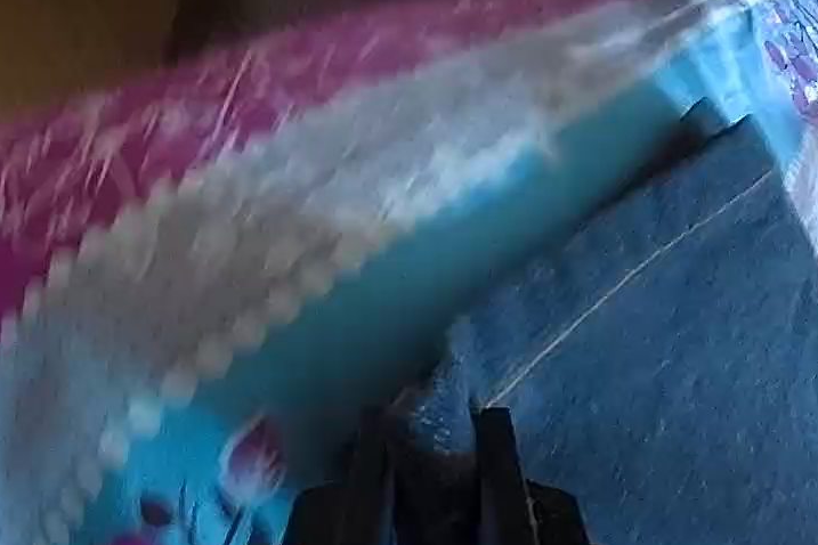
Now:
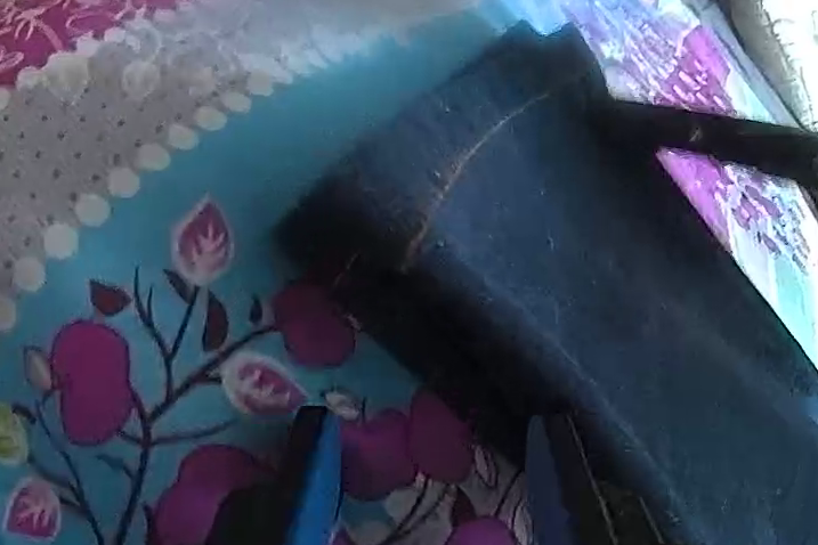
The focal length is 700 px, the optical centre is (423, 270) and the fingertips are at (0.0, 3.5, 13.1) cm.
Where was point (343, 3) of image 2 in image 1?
[484, 100]
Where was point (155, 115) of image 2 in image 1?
[222, 301]
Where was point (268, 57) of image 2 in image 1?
[368, 208]
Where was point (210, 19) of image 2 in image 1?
[310, 151]
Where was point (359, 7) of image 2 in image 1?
[504, 103]
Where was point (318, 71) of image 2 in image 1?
[427, 221]
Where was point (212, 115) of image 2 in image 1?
[286, 301]
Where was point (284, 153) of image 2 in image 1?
[362, 346]
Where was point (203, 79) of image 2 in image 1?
[283, 249]
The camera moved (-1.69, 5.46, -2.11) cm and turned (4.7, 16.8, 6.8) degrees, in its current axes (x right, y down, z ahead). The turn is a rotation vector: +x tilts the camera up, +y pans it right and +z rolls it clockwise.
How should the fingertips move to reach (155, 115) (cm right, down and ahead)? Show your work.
In image 1: (222, 301)
Lens distortion: significant, but it mostly cancels in the depth
Without the rotation = (222, 301) rotated by (-4.7, -16.8, -6.8) degrees = (-21, 409)
Parallax in y = 409 - 115 = 294 px
Pixels from centre = 409 - 270 = 139 px
Depth = (focal length * move down - pixels from centre * move ahead) / parallax = (700 * 5.46 - 139 * (-2.11)) / 294 = (3822 - (-293.29)) / 294 = 4115.29 / 294 = 14.0 cm
Right of the camera ≈ -5.8 cm
Down from the camera ≈ -3.3 cm
Offset = (right, down, depth) - fingertips = (-5.8, -3.3, 14.0) - (0.0, 3.5, 13.1) = (-5.8, -6.8, 0.9) cm
Would closing now pinch that exact spot? no
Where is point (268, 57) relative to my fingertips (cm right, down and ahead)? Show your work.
In image 1: (368, 208)
Lens distortion: small
Without the rotation = (368, 208) rotated by (-4.7, -16.8, -6.8) degrees = (147, 284)
Parallax in y = 284 - 57 = 227 px
Pixels from centre = 284 - 270 = 14 px
Depth = (focal length * move down - pixels from centre * move ahead) / parallax = (700 * 5.46 - 14 * (-2.11)) / 227 = (3822 - (-29.54)) / 227 = 3851.54 / 227 = 17.0 cm
Right of the camera ≈ -4.0 cm
Down from the camera ≈ -5.4 cm
Offset = (right, down, depth) - fingertips = (-4.0, -5.4, 17.0) - (0.0, 3.5, 13.1) = (-4.0, -8.9, 3.9) cm
Would closing now pinch that exact spot? no
